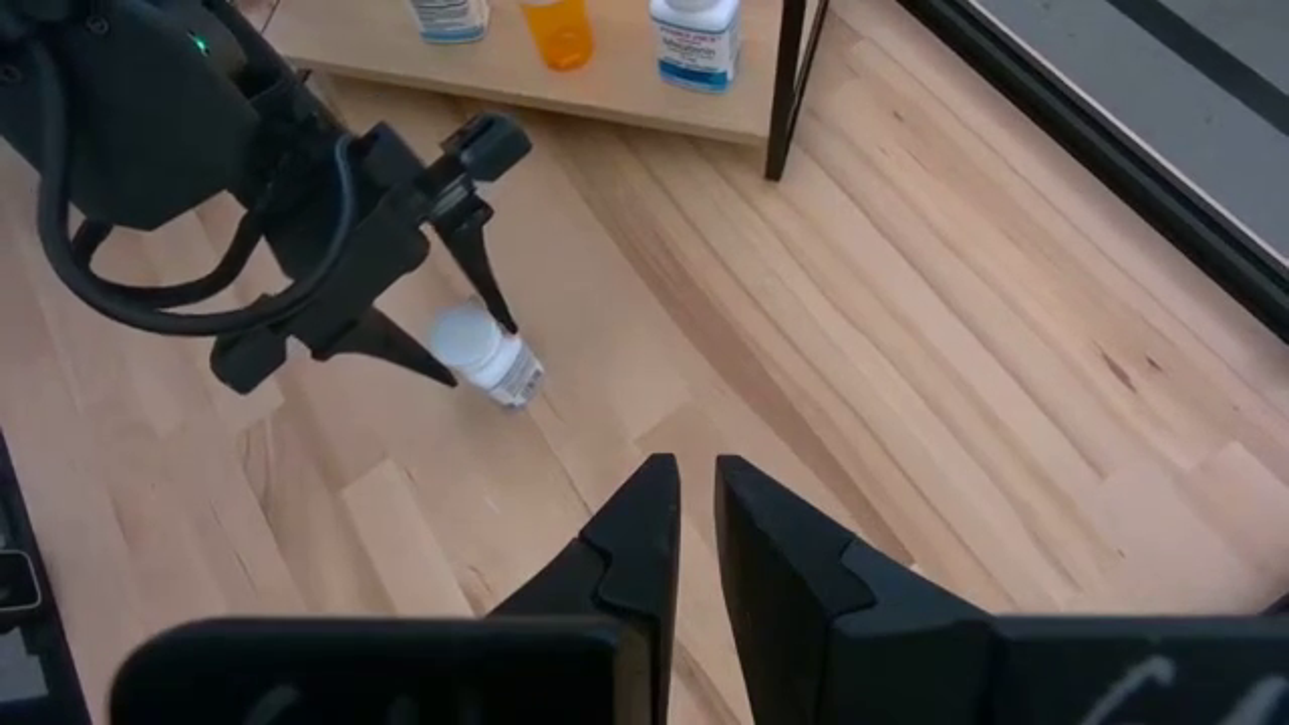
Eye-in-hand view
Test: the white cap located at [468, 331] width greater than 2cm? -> yes
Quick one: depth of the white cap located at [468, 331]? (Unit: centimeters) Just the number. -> 35.7
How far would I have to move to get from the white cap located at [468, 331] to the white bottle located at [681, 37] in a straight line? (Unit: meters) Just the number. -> 0.213
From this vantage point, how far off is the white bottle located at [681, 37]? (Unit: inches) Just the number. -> 15.1
